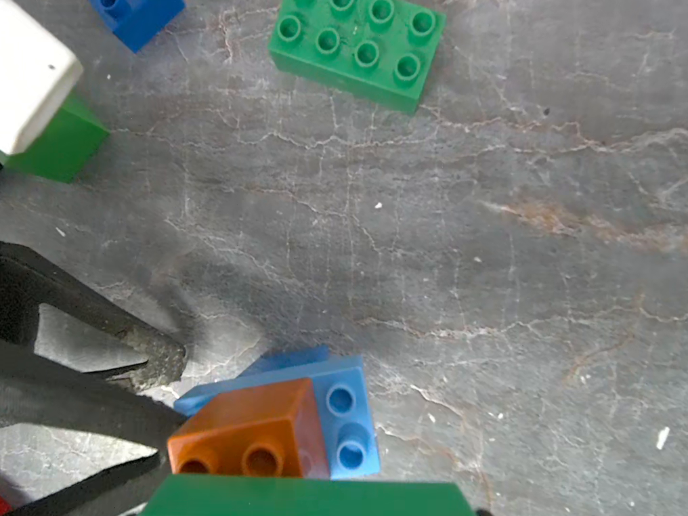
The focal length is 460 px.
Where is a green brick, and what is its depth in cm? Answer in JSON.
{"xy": [338, 19], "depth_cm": 17.9}
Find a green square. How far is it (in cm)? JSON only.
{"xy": [72, 137], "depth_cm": 19.6}
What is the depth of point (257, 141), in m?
0.204
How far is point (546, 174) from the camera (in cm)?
18.8
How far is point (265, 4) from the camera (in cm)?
20.2
